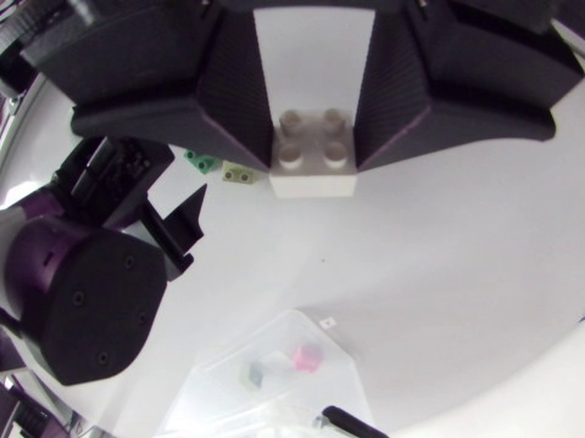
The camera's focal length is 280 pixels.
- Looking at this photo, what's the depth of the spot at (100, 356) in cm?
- 7.9 cm
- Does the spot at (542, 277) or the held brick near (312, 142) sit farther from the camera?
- the spot at (542, 277)
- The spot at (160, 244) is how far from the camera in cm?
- 18.1 cm
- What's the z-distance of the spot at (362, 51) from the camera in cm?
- 23.2 cm
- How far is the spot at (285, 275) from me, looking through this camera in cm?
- 31.6 cm
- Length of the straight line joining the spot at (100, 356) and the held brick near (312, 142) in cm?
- 12.1 cm
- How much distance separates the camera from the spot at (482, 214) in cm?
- 27.6 cm
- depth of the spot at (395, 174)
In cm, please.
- 27.0 cm
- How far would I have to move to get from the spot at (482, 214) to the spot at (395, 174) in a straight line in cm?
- 12.7 cm
